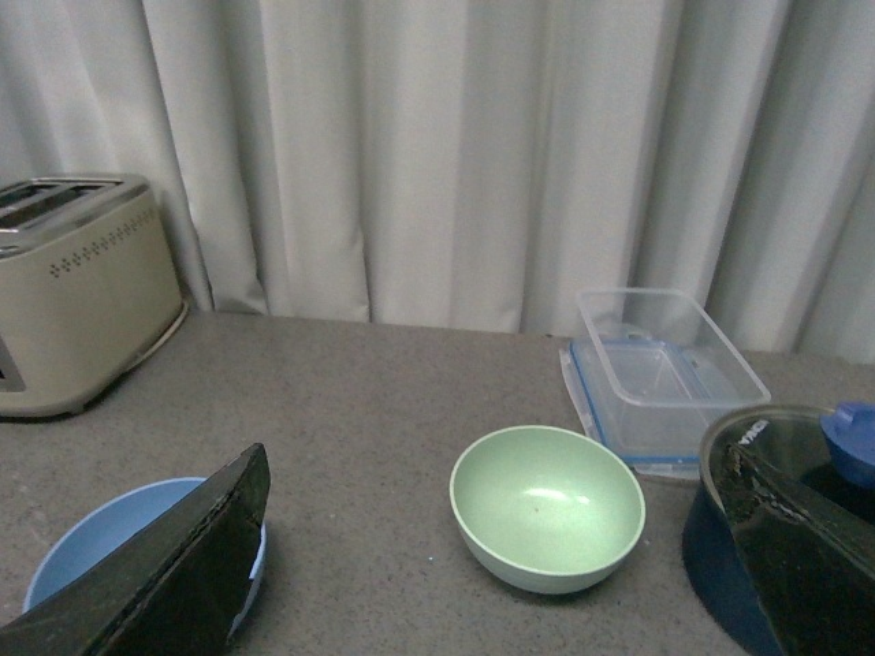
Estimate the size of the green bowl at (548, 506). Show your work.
Physical size ≈ 13.2 cm
Opposite edges: (479, 440), (611, 572)
Size in the image = √((611 − 479)² + (572 − 440)²) = 187 px
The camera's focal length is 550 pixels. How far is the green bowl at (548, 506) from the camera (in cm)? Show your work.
Depth = focal length × physical size ÷ size in the image = 550 × 13.2 ÷ 187 = 38.8 cm
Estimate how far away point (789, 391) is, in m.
0.584
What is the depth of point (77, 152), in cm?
63.0
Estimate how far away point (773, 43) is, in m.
0.495
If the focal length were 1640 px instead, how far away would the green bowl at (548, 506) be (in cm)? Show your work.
Depth = focal length × physical size ÷ size in the image = 1640 × 13.2 ÷ 187 = 115.8 cm
